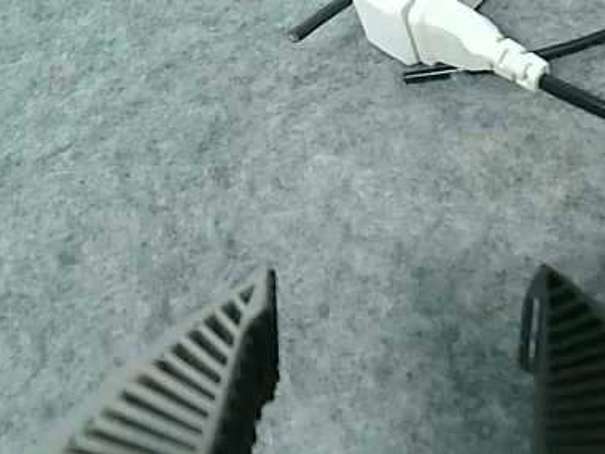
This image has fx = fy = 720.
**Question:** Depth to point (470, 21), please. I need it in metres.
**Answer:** About 0.161 m

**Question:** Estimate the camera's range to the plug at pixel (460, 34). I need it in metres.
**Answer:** About 0.162 m

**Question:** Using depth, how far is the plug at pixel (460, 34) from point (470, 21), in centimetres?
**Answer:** About 0.4 cm

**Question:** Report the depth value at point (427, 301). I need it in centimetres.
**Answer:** About 16.4 cm

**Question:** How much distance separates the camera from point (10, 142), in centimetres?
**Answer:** About 22.0 cm

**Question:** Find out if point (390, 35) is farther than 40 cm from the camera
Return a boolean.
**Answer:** False

